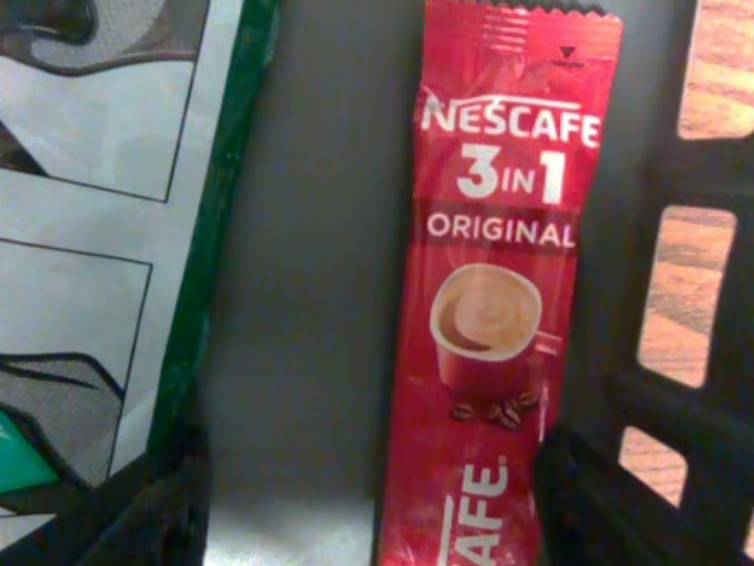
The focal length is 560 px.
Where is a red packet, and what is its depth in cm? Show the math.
Pixel: (519, 63)
Endpoints: (405, 279), (571, 297)
Apparent size = √((571 - 405)² + (297 - 279)²) = 167 px
Physical size ≈ 2.4 cm
Depth = focal length · physical size / apparent size = 560 · 2.4 / 167 = 8.0 cm
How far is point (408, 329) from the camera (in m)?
0.082
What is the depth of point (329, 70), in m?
0.090
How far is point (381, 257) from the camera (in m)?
0.095
